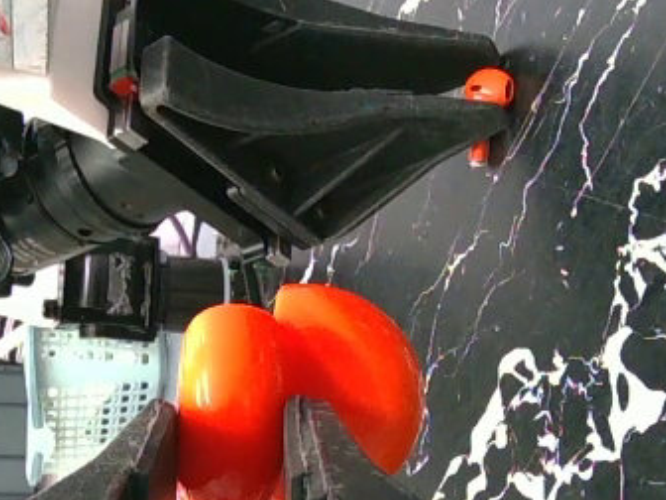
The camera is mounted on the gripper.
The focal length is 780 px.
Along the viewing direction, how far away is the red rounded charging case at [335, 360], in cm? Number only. 15
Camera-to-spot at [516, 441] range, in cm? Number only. 25
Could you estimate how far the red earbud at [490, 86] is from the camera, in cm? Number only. 28
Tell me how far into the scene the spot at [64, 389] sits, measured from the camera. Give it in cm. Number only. 96
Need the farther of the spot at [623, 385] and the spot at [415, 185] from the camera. spot at [415, 185]
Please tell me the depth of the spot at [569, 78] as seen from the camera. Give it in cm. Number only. 25
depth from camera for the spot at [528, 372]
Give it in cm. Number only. 25
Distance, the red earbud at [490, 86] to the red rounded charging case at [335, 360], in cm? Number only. 16
